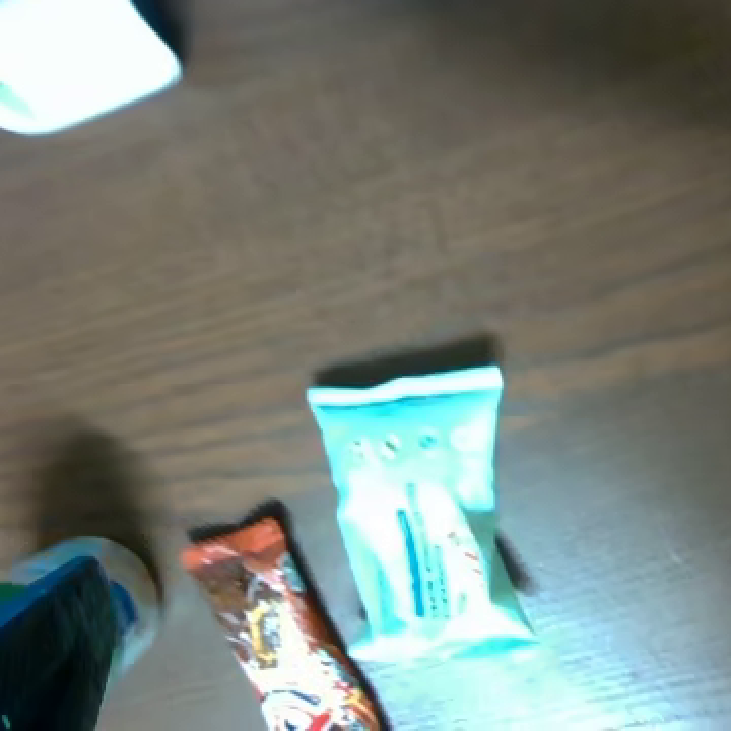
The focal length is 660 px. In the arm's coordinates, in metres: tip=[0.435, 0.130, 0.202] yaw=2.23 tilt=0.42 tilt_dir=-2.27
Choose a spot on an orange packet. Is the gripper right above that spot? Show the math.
Orange packet: at (301, 671)
Going straight down, the gripper lands at: (472, 437)
Error right in the picture ~ -0.077 m
Error up in the picture ~ -0.110 m
Picture right, in the arm's axes = (cos(yaw), sin(yaw)) = (cos(2.23), sin(2.23)) = (-0.612, 0.790)
Picture up, in the arm's axes = (-sin(yaw), cos(yaw)) = (-0.790, -0.612)
Move = error right * picture right + error up * picture up = -0.077 * (-0.612, 0.790) + (-0.110) * (-0.790, -0.612) = (0.134, 0.006) m
Goal = tip + move = (0.435, 0.130) + (0.134, 0.006) = (0.569, 0.136) m
Distance to move = sqrt(0.134**2 + 0.006**2) = 0.134 m
Lined up (within 0.02 m)? 0.134 >= 0.02, so no
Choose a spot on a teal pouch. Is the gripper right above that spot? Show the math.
Teal pouch: at (409, 429)
Going straight down, the gripper lands at: (472, 437)
Error right in the picture ~ -0.026 m
Error up in the picture ~ 0.002 m
Picture right, in the arm's axes = (cos(yaw), sin(yaw)) = (cos(2.23), sin(2.23)) = (-0.612, 0.790)
Picture up, in the arm's axes = (-sin(yaw), cos(yaw)) = (-0.790, -0.612)
Move = error right * picture right + error up * picture up = -0.026 * (-0.612, 0.790) + 0.002 * (-0.790, -0.612) = (0.014, -0.022) m
Goal = tip + move = (0.435, 0.130) + (0.014, -0.022) = (0.449, 0.108) m
Distance to move = sqrt(0.014**2 + (-0.022)**2) = 0.026 m
Lined up (within 0.02 m)? 0.026 >= 0.02, so no
